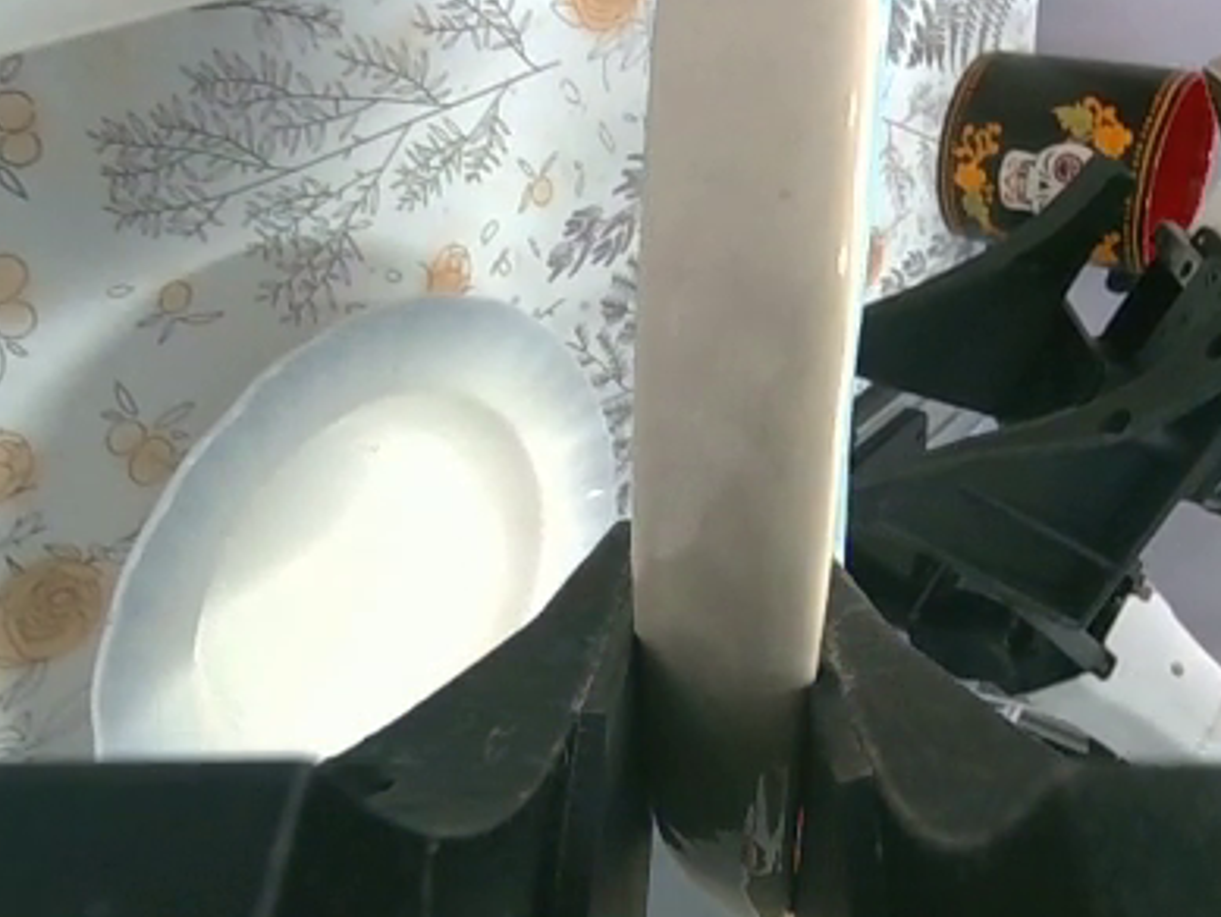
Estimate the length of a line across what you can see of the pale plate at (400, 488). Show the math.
Real size ≈ 16.4 cm
Opposite edges: (96, 716), (576, 367)
Size in the image = √((576 - 96)² + (716 - 367)²) = 593 px
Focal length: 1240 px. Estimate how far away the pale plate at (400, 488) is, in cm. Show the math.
Depth = focal length × real size / size in the image = 1240 × 16.4 / 593 = 34.3 cm
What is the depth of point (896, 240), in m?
0.621
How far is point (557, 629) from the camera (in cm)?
10.5
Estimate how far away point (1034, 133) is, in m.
0.609
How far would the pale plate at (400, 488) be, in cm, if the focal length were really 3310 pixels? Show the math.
Depth = focal length × real size / size in the image = 3310 × 16.4 / 593 = 91.5 cm
